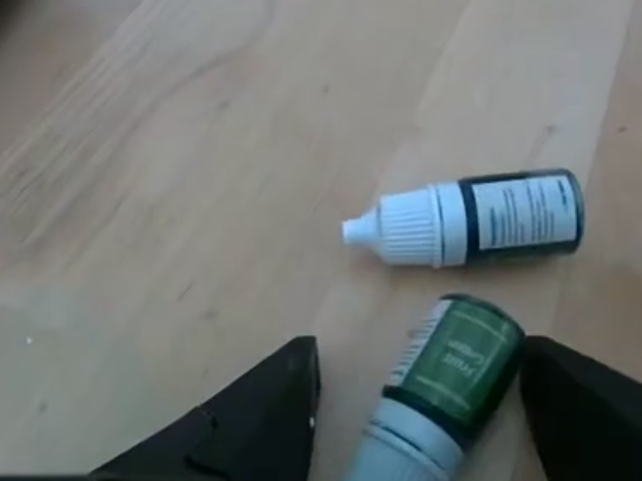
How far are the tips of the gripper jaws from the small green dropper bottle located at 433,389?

About 1.5cm

